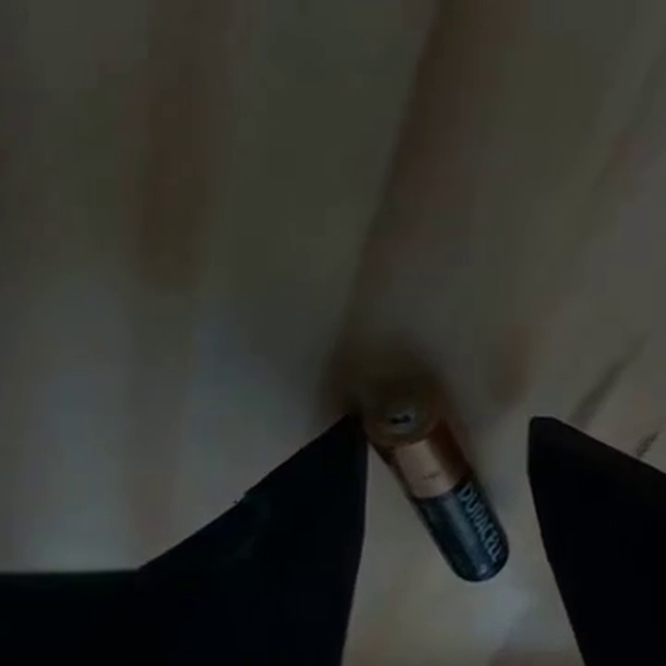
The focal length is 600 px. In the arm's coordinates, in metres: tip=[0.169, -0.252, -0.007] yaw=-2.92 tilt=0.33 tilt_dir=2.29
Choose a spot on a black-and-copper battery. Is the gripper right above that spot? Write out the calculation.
Black-and-copper battery: at (430, 491)
Where the gripper would land: (445, 440)
Offset right in the picture ~ -0.004 m
Offset up in the picture ~ -0.003 m
Picture right, in the arm's axes = (cos(yaw), sin(yaw)) = (cos(-2.92), sin(-2.92)) = (-0.976, -0.220)
Picture up, in the arm's axes = (-sin(yaw), cos(yaw)) = (0.220, -0.976)
Move = offset right * picture right + offset up * picture up = -0.004 * (-0.976, -0.220) + (-0.003) * (0.220, -0.976) = (0.003, 0.004) m
Target = tip + move = (0.169, -0.252) + (0.003, 0.004) = (0.172, -0.248) m
Length of the move = sqrt(0.003**2 + 0.004**2) = 0.005 m
Lined up (within 0.02 m)? 0.005 < 0.02, so yes
